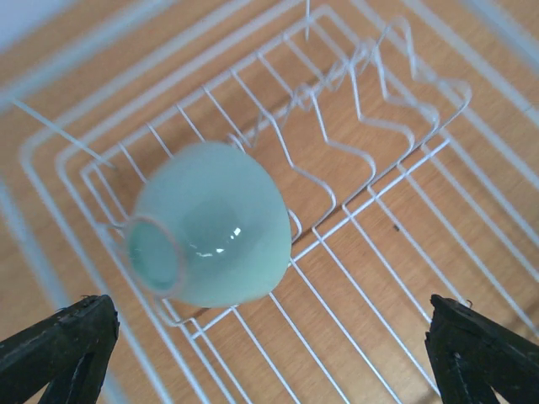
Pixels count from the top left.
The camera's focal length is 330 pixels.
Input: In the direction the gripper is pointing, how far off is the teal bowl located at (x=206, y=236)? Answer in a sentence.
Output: The fingertips would draw even with the teal bowl after a forward move of 8.7 cm.
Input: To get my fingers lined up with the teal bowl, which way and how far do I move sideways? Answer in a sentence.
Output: The lateral shift required before the jaws line up with the teal bowl is 3.6 cm to the left.
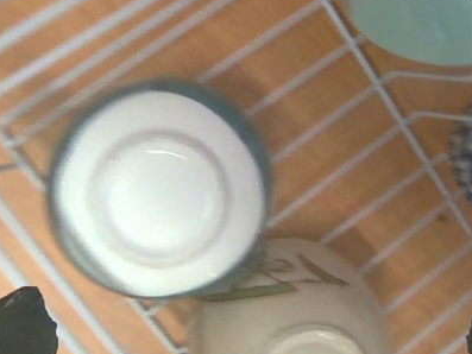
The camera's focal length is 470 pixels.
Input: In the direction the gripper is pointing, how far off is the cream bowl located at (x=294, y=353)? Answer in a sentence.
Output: The fingertips would draw even with the cream bowl located at (x=294, y=353) after a forward move of 8.3 cm.
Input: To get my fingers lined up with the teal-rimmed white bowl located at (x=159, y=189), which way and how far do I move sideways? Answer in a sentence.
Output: The lateral shift required before the jaws line up with the teal-rimmed white bowl located at (x=159, y=189) is 4.4 cm to the left.
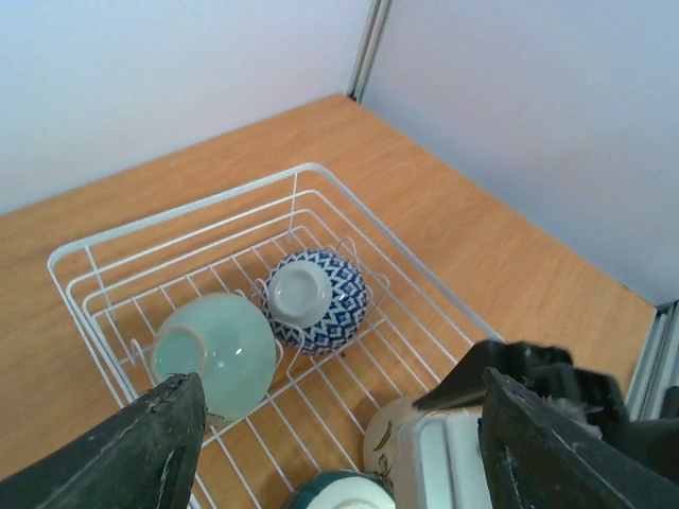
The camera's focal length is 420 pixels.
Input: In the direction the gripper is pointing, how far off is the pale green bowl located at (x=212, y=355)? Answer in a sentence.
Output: The fingertips would draw even with the pale green bowl located at (x=212, y=355) after a forward move of 19.0 cm.
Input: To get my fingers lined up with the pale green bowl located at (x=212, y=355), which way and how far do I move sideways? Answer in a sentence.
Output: The lateral shift required before the jaws line up with the pale green bowl located at (x=212, y=355) is 10.3 cm to the left.
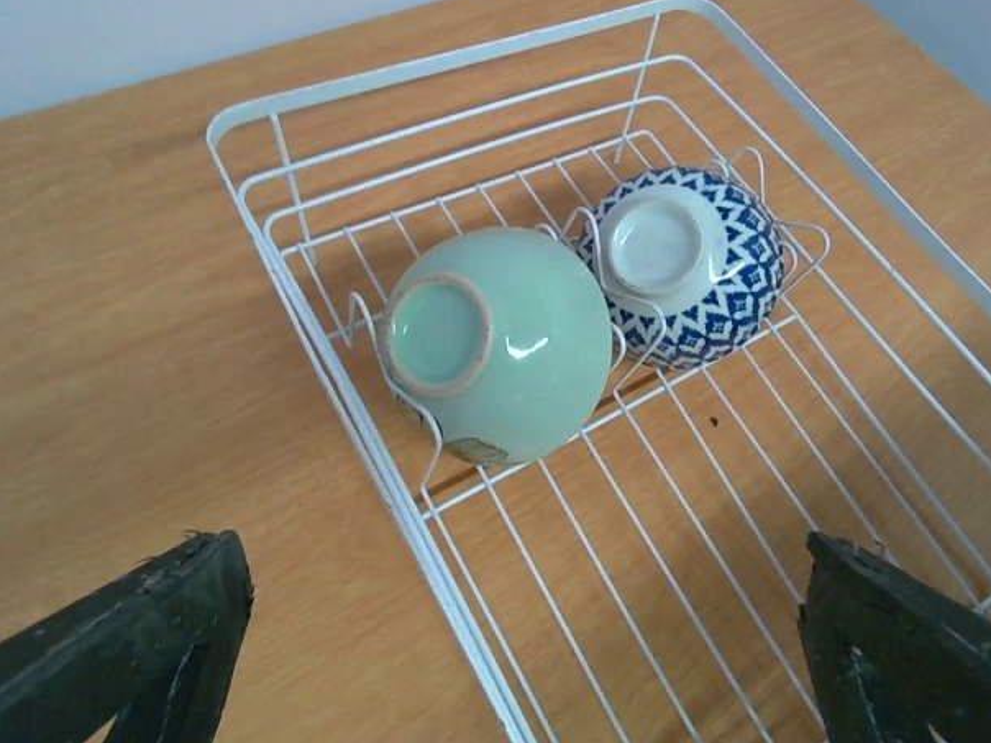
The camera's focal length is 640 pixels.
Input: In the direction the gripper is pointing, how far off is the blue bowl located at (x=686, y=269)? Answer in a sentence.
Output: The fingertips would draw even with the blue bowl located at (x=686, y=269) after a forward move of 23.0 cm.
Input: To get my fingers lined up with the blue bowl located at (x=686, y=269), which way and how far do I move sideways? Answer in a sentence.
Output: The lateral shift required before the jaws line up with the blue bowl located at (x=686, y=269) is 7.9 cm to the right.
